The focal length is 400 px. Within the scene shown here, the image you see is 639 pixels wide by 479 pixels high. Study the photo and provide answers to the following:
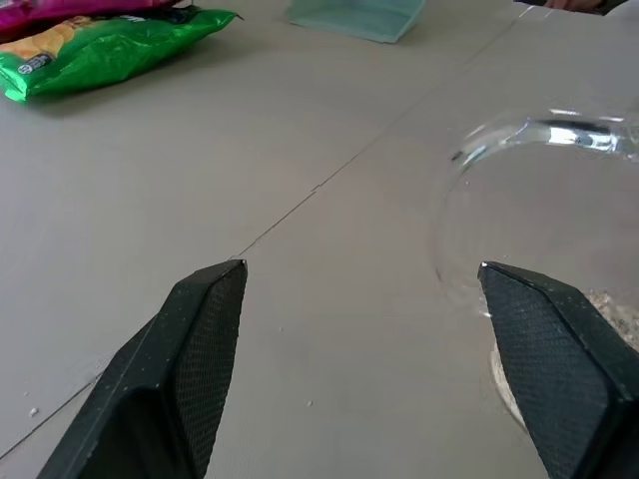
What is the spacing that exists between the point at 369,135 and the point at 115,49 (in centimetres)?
20.5

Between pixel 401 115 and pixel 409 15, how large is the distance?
0.230 m

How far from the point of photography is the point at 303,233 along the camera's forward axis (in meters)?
0.192

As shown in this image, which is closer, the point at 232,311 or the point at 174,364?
the point at 174,364

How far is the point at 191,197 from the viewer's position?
20.6cm

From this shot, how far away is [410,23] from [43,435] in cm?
46.6

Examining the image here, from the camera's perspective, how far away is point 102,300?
6.14 inches

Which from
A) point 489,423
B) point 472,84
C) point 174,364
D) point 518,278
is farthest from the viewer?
point 472,84

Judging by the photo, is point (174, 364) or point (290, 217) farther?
point (290, 217)

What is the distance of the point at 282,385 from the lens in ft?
0.405

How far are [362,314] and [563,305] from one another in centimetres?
9.2

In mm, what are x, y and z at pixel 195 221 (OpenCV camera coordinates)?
(-61, -11, 193)

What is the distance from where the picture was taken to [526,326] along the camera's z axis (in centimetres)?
7.8

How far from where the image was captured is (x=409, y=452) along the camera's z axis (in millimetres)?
119

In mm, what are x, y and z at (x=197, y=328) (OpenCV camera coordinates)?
(-21, 14, 67)

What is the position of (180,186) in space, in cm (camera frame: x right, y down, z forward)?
(-7.5, -3.1, 21.2)

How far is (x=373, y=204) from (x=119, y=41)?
0.792 feet

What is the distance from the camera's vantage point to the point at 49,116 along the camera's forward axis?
0.257m

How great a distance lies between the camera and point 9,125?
0.246 m

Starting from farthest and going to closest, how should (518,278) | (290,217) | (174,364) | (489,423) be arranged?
(290,217), (489,423), (518,278), (174,364)

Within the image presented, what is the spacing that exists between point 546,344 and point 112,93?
31.7 cm

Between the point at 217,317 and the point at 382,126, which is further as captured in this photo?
the point at 382,126

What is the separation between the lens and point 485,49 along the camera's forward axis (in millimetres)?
408
